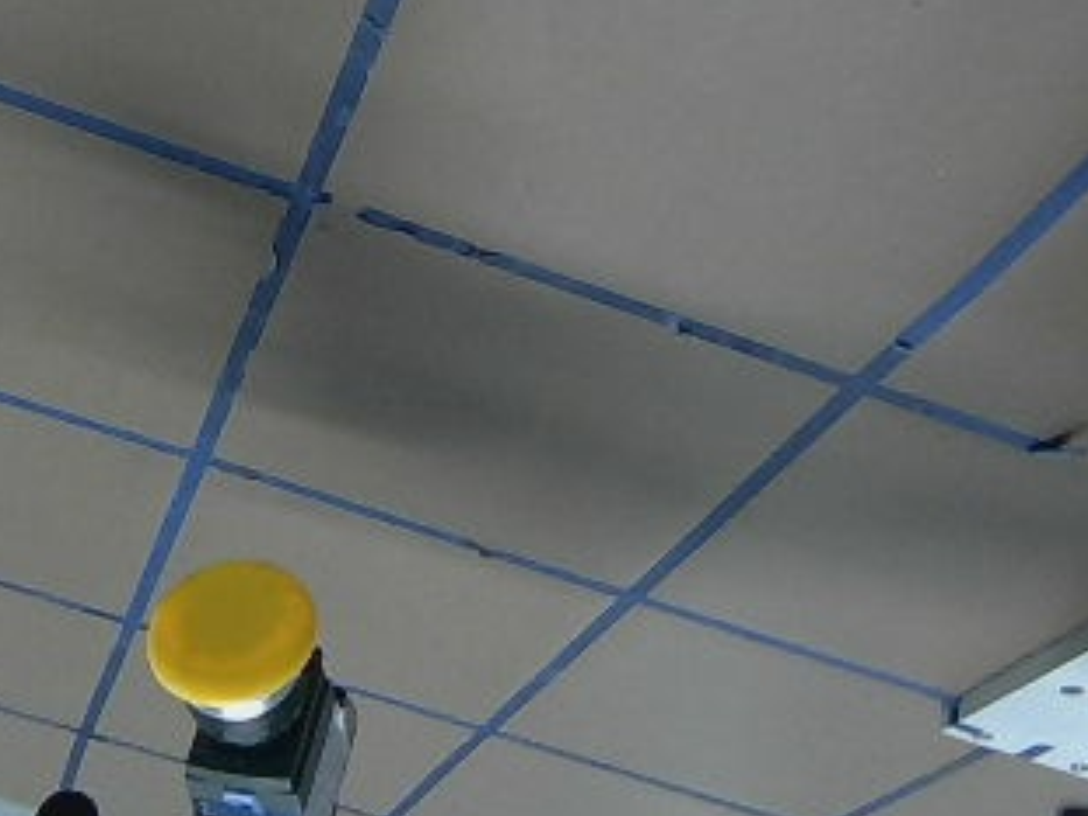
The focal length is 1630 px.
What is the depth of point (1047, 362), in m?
0.638
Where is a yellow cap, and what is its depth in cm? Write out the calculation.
Position in the image: (232, 632)
Edges: (156, 675), (309, 598)
Apparent size = sqrt((309 - 156)**2 + (675 - 598)**2) = 171 px
Actual size ~ 5.8 cm
Depth = focal length * actual size / apparent size = 1630 * 5.8 / 171 = 55.3 cm
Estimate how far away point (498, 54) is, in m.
0.555
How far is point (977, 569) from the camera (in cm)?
77.6
